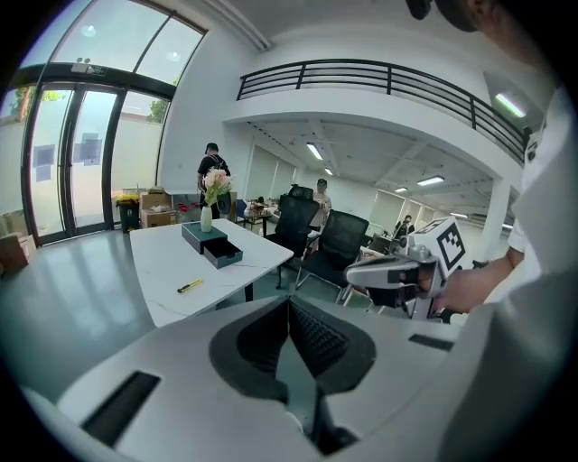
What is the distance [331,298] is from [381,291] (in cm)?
162.5

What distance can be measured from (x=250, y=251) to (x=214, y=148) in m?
2.292

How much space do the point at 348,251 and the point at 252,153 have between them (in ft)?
12.279

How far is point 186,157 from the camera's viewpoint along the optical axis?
2.210 meters

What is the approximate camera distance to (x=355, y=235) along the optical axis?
4.719 ft

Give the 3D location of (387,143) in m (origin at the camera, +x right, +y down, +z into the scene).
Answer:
(2.141, -1.832, 2.271)

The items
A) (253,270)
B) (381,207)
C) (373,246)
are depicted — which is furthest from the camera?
(381,207)

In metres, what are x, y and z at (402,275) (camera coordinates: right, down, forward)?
(0.150, 0.062, 0.144)

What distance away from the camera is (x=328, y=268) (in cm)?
134.3

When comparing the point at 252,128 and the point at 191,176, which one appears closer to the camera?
the point at 191,176

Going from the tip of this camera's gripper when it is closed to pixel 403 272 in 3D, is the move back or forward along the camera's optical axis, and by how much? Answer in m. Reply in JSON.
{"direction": "forward", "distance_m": 0.034}

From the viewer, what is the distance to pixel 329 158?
14.258 ft

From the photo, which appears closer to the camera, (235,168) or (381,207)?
(235,168)

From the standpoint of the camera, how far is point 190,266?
18.22 inches

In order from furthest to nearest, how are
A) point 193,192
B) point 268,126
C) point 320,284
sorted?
1. point 268,126
2. point 193,192
3. point 320,284

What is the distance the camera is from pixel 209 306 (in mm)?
336

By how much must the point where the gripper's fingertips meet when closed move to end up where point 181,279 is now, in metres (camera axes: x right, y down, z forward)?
(-0.382, 0.124, 0.277)

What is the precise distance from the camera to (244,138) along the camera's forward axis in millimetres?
3246

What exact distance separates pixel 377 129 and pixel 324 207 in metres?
1.855

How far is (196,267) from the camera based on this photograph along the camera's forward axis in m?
0.469

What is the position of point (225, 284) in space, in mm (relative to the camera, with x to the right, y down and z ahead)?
(-223, 198, 437)

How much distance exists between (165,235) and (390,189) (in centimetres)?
593.5

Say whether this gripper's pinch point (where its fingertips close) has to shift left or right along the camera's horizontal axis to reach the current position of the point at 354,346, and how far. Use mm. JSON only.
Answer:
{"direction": "right", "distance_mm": 18}

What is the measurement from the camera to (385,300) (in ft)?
0.569

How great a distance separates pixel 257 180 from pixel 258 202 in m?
0.775

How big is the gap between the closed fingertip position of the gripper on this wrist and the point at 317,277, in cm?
195.7

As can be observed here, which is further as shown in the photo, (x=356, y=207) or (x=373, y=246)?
(x=356, y=207)
